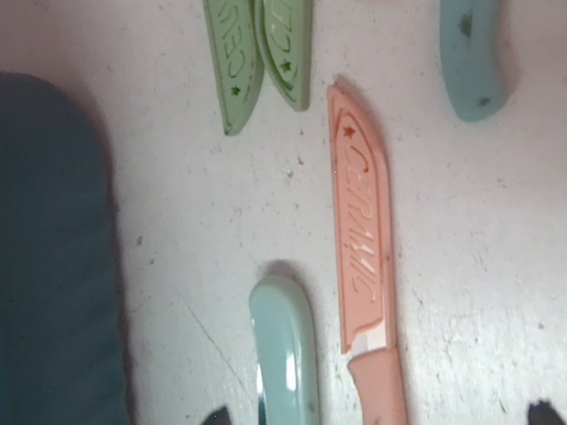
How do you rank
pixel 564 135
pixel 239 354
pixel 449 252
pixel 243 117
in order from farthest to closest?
pixel 239 354 → pixel 243 117 → pixel 449 252 → pixel 564 135

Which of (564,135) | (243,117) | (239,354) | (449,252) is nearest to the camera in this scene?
(564,135)

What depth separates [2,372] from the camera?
0.681 feet

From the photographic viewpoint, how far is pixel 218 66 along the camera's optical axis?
20.7 centimetres

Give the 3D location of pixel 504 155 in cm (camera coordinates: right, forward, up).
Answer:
(7.1, 17.0, 1.7)

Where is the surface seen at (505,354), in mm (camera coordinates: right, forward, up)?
(74, 183, -43)

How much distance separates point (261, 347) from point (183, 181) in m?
0.066

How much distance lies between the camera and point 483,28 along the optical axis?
155 millimetres

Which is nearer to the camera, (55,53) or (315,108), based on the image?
(315,108)

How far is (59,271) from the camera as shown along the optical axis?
0.738ft

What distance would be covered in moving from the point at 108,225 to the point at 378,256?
0.113 meters

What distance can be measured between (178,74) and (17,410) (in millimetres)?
117

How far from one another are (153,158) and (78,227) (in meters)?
0.035

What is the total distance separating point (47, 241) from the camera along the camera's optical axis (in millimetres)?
222

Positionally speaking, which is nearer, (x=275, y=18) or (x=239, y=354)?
(x=275, y=18)

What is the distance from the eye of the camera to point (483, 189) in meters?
0.175

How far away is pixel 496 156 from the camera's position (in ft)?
0.560

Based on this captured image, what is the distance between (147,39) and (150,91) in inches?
0.75

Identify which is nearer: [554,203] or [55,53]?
[554,203]

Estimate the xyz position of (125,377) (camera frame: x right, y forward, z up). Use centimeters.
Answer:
(-6.2, 26.3, -6.1)

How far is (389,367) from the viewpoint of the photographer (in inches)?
7.82

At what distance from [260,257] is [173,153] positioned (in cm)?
5.2

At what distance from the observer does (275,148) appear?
0.686ft
